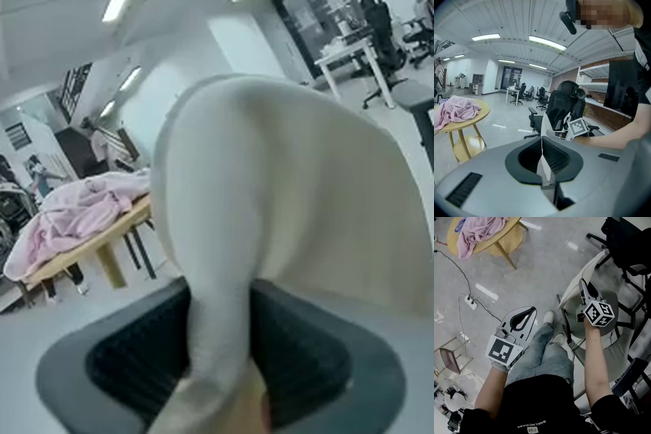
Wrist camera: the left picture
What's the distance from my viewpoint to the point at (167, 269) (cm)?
197.5
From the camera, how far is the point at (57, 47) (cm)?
302.1
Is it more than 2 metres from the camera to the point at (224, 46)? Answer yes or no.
yes
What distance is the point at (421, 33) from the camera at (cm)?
239.3
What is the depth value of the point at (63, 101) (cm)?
472.6
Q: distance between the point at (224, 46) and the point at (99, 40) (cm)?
219.1
